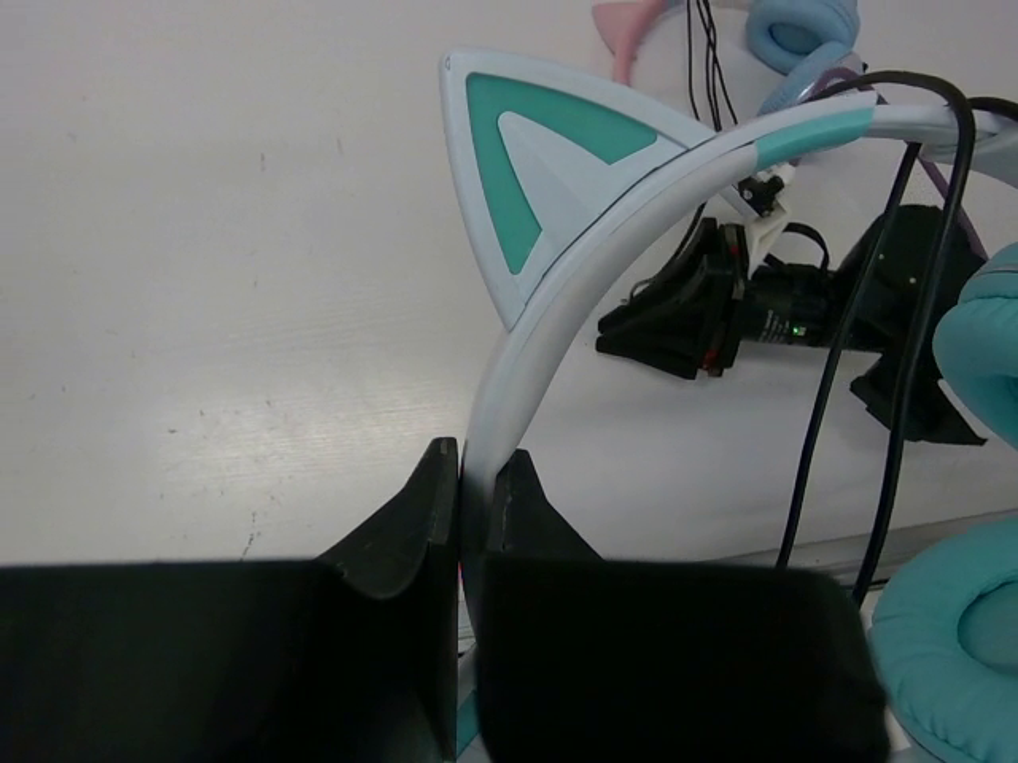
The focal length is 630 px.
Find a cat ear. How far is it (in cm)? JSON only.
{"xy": [549, 142], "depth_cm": 11.6}
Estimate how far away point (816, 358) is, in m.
0.525
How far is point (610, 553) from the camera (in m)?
0.493
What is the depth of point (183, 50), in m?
0.519
